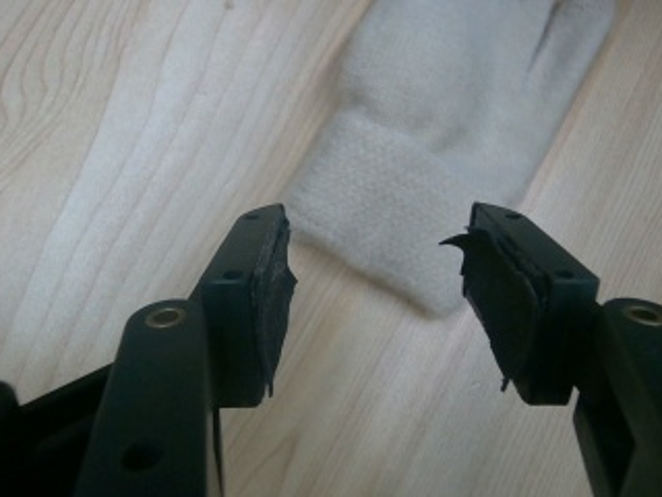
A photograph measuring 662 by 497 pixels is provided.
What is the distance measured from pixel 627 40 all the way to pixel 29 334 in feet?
0.90

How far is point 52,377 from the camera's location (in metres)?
0.16

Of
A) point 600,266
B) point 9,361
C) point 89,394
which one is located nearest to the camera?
point 89,394

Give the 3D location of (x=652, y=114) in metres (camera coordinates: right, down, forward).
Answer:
(0.145, -0.060, 0.195)

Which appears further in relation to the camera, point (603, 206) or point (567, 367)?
point (603, 206)

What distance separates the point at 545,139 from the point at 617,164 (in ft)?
0.12

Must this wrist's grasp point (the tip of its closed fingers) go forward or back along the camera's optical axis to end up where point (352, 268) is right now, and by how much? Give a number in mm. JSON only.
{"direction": "forward", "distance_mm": 65}

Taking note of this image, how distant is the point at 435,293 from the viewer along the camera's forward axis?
0.16m

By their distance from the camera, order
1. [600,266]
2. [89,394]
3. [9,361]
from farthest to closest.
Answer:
[600,266] > [9,361] > [89,394]

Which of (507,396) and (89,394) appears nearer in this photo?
(89,394)

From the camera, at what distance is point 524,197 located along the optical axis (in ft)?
0.59

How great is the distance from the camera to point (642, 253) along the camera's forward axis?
18.4 centimetres

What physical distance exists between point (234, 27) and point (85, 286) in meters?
0.12

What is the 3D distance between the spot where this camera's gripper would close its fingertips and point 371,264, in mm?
52

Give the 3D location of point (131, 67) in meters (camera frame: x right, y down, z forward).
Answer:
(-0.078, -0.071, 0.179)

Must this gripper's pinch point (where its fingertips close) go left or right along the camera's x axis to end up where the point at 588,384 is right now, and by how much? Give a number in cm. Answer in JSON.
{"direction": "right", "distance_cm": 3.5}

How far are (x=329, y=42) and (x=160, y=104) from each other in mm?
74

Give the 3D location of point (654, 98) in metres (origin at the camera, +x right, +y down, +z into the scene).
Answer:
(0.147, -0.068, 0.197)

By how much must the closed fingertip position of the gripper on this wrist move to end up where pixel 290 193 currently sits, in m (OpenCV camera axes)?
(-0.023, -0.015, 0.052)

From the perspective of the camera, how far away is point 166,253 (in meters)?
0.17

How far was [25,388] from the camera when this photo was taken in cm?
15.6

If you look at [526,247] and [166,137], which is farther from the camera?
[166,137]

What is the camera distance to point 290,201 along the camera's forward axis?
0.16 metres

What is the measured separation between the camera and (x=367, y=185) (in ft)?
0.52

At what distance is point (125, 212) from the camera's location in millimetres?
169

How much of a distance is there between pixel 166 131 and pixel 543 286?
0.493 feet

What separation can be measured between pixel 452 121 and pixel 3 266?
0.554 ft
